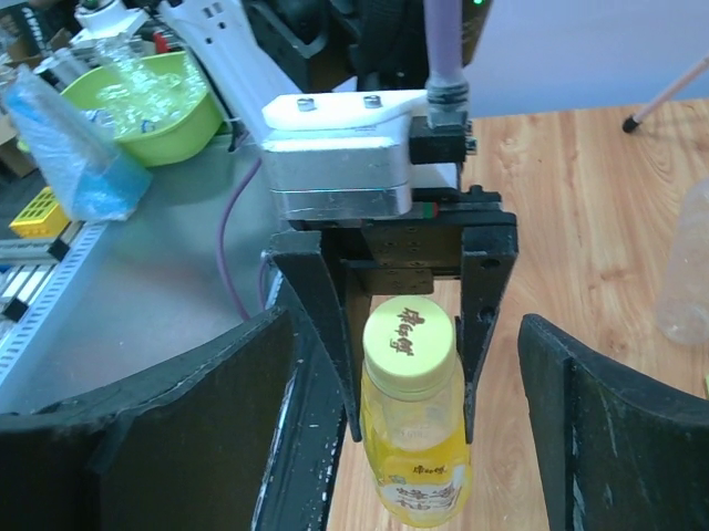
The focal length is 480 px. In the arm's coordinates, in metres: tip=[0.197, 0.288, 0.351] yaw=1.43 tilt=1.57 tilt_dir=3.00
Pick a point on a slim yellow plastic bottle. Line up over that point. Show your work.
Slim yellow plastic bottle: at (412, 375)
Spot straight below the gripper: (405, 324)
Gap right in the picture ≈ 0.002 m
Gap up in the picture ≈ -0.016 m
Picture right, in the arm's axes = (cos(yaw), sin(yaw)) = (cos(1.43), sin(1.43)) = (0.140, 0.990)
Picture up, in the arm's axes = (-sin(yaw), cos(yaw)) = (-0.990, 0.140)
Move = gap right * picture right + gap up * picture up = 0.002 * (0.140, 0.990) + (-0.016) * (-0.990, 0.140) = (0.016, 0.000) m
New position = tip + move = (0.197, 0.288) + (0.016, 0.000) = (0.213, 0.288) m
Length of the move = sqrt(0.016^2 + 0.000^2) = 0.016 m
Lined up before moving (within 0.02 m)? 0.016 < 0.02, so yes
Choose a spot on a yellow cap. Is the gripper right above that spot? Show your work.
Yellow cap: at (409, 342)
Spot straight below the gripper: (405, 324)
Gap right in the picture ≈ 0.001 m
Gap up in the picture ≈ -0.006 m
Picture right, in the arm's axes = (cos(yaw), sin(yaw)) = (cos(1.43), sin(1.43)) = (0.140, 0.990)
Picture up, in the arm's axes = (-sin(yaw), cos(yaw)) = (-0.990, 0.140)
Move = gap right * picture right + gap up * picture up = 0.001 * (0.140, 0.990) + (-0.006) * (-0.990, 0.140) = (0.006, 0.000) m
New position = tip + move = (0.197, 0.288) + (0.006, 0.000) = (0.203, 0.288) m
Length of the move = sqrt(0.006^2 + 0.000^2) = 0.006 m
Lined up (within 0.02 m)? 0.006 < 0.02, so yes
